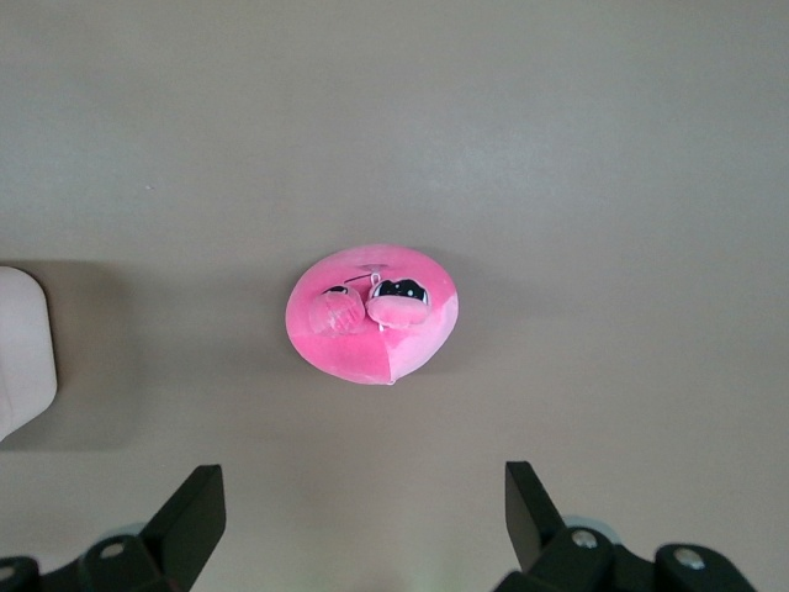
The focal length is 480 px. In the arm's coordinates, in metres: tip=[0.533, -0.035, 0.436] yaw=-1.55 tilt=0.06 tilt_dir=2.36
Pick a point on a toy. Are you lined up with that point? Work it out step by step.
Toy: pixel (371, 313)
Going straight down, the gripper lands at: (394, 320)
Offset right in the picture ≈ -0.021 m
Offset up in the picture ≈ 0.005 m
Picture right, in the arm's axes = (cos(yaw), sin(yaw)) = (cos(-1.55), sin(-1.55)) = (0.021, -1.000)
Picture up, in the arm's axes = (-sin(yaw), cos(yaw)) = (1.000, 0.021)
Move = offset right · picture right + offset up · picture up = -0.021 · (0.021, -1.000) + 0.005 · (1.000, 0.021) = (0.005, 0.021) m
Goal = tip + move = (0.533, -0.035) + (0.005, 0.021) = (0.538, -0.014) m
Length of the move = √(0.005² + 0.021²) = 0.022 m
Lined up (within 0.02 m)? 0.022 ≥ 0.02, so no
